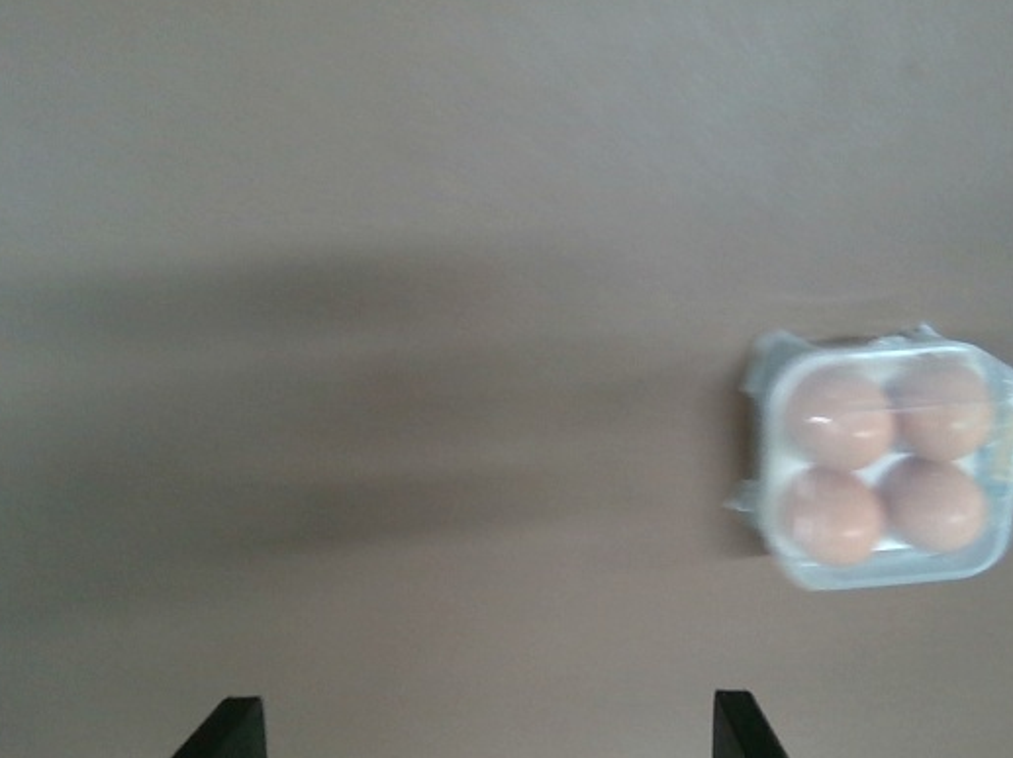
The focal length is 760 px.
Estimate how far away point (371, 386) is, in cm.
33.8
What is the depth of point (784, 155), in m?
0.320
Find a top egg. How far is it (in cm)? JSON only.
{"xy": [837, 418], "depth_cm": 30.0}
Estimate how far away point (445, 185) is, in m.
0.313
